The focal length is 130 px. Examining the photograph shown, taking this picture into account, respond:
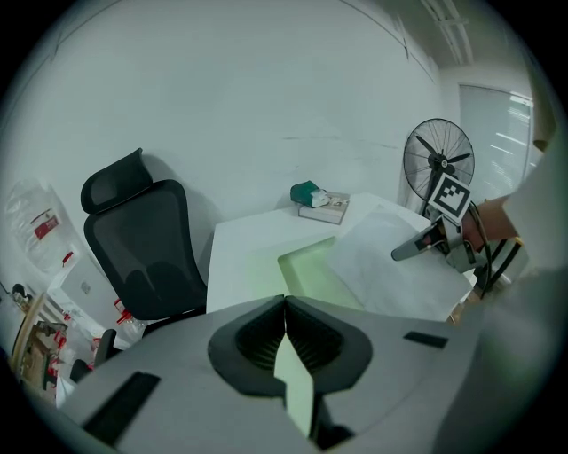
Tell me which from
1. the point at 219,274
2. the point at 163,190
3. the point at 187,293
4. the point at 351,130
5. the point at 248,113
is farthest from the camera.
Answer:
the point at 351,130

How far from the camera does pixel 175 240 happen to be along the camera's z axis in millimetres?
437

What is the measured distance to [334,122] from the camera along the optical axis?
0.562 m

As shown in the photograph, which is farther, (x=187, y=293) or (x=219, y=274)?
(x=187, y=293)

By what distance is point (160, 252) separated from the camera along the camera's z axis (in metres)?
0.420

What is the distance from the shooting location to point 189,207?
0.528m

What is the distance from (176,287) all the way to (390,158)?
1.579 m

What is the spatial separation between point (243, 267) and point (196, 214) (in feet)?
1.290

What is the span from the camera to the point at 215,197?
0.554 m

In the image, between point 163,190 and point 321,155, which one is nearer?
point 163,190

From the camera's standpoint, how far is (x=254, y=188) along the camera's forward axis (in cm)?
60.0

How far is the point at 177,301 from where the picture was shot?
477mm

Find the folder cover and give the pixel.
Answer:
(295, 377)

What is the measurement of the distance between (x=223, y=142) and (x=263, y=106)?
224mm

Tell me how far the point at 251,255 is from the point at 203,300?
407mm

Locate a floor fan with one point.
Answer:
(439,163)

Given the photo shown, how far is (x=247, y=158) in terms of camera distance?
20.71 inches

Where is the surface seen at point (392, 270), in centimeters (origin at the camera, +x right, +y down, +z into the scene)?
(22.9, 8.7, 22.7)

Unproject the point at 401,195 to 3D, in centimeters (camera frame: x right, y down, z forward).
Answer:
(124.9, -34.7, 111.7)
